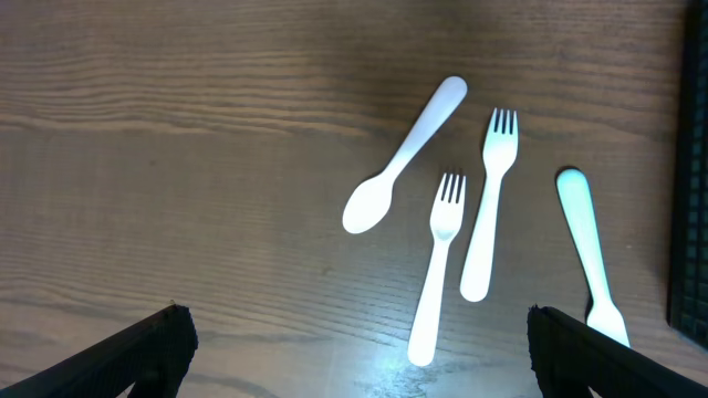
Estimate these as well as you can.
Along the camera's viewing axis, the spot at 139,107 is 366 mm out.
The spot at 394,108 has a depth from the camera of 317 mm.
The camera is separated from the spot at 599,202 by 282 mm.
The distance of the spot at 139,107 from the spot at 533,166 is about 380 mm.
The spot at 448,76 has a depth from the camera of 309 mm.
